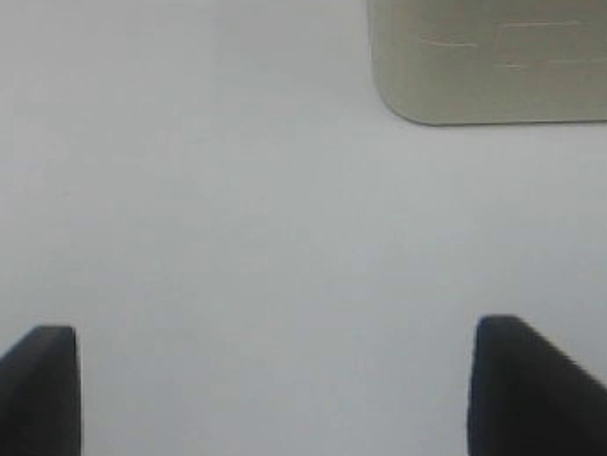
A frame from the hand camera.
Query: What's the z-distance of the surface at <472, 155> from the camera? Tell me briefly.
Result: Roughly 457 millimetres from the viewpoint.
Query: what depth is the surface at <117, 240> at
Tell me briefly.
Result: Approximately 426 millimetres.
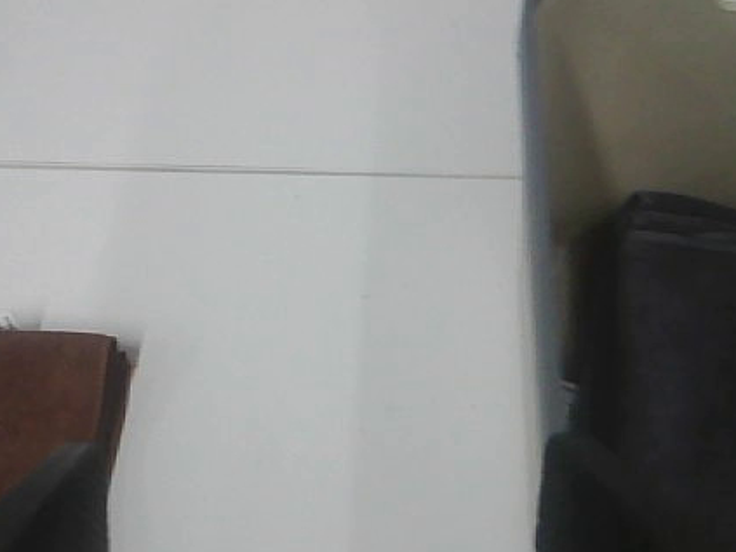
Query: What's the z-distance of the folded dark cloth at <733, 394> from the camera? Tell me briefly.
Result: Roughly 413 millimetres from the viewpoint.
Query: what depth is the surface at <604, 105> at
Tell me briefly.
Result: Approximately 420 millimetres.
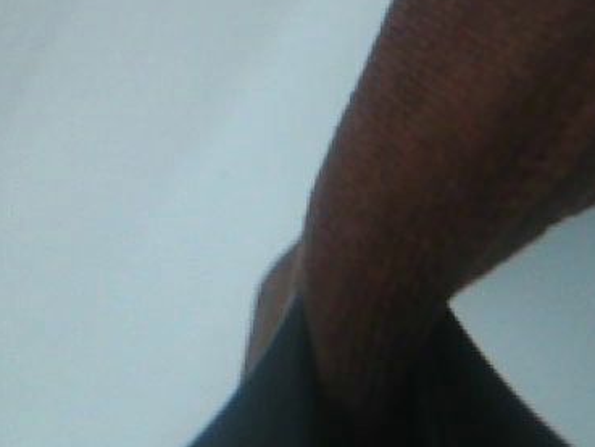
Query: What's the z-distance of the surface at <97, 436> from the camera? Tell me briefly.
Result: Roughly 401 millimetres from the viewpoint.
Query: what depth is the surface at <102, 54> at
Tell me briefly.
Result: Approximately 430 millimetres.
